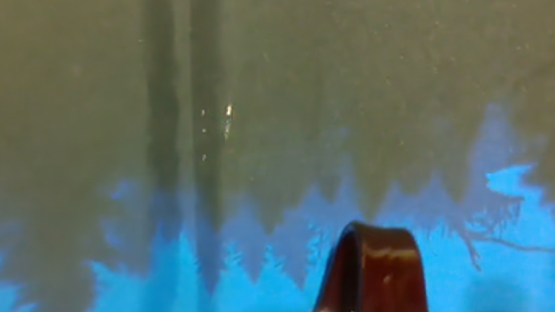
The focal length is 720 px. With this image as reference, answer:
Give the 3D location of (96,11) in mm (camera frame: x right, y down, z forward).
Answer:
(-97, -77, 384)

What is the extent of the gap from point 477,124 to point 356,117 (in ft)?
0.211

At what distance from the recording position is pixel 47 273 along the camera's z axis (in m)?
0.369

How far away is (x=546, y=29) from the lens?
399 mm

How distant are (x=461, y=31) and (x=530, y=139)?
0.223 feet

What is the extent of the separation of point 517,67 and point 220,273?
192mm

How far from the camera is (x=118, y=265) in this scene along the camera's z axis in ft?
1.219

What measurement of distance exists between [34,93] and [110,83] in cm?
4.1

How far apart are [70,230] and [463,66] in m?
0.226

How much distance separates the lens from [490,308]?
0.381 metres

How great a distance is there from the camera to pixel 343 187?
0.384m

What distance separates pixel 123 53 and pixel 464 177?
193 mm

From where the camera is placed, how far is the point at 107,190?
0.375 metres

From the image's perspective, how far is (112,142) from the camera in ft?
1.239

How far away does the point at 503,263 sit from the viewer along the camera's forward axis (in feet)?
1.259

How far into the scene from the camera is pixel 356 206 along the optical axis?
0.384m

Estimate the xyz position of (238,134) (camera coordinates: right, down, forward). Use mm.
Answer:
(-21, -11, 382)

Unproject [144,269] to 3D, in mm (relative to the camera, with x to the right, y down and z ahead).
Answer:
(-70, 60, 372)
